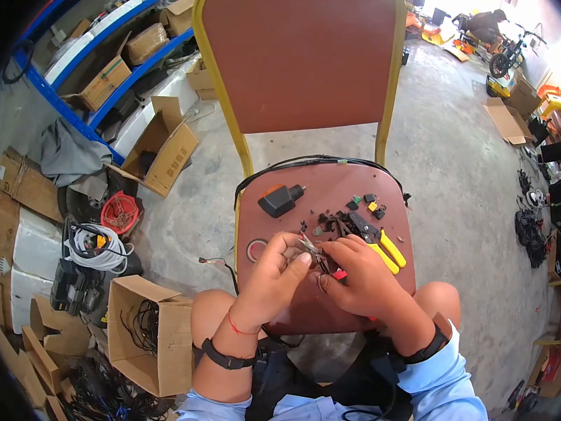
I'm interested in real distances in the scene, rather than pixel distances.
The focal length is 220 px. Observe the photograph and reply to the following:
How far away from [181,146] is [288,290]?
3.550 feet

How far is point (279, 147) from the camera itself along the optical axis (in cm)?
106.9

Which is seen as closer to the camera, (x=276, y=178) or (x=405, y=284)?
(x=405, y=284)

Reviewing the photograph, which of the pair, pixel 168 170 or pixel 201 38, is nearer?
pixel 201 38

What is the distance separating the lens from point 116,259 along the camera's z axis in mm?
699

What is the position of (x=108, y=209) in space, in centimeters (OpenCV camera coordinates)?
(-96.9, -1.2, 91.9)

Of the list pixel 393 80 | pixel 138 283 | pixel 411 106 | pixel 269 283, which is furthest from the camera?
pixel 411 106

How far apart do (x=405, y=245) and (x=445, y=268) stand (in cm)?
62.0

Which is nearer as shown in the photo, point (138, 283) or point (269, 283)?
point (269, 283)

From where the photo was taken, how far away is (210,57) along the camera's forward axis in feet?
1.050

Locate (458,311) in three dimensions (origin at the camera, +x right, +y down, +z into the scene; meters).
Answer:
(0.339, 0.196, 0.274)

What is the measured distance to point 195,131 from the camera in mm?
1198

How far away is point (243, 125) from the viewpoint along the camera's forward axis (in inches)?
21.50

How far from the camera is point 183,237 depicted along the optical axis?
987mm

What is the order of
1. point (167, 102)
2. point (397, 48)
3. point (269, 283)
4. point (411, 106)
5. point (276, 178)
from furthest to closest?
1. point (411, 106)
2. point (167, 102)
3. point (276, 178)
4. point (397, 48)
5. point (269, 283)

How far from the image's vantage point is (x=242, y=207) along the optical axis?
0.493 m

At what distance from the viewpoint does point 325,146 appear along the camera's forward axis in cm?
102.0

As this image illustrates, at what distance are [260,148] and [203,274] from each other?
0.679 m

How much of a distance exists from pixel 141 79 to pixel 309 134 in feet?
3.748

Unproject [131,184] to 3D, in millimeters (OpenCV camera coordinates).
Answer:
(-909, -162, 1078)

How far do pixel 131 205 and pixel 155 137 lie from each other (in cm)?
41.4

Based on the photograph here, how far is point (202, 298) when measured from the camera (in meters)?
0.397

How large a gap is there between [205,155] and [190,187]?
8.12 inches
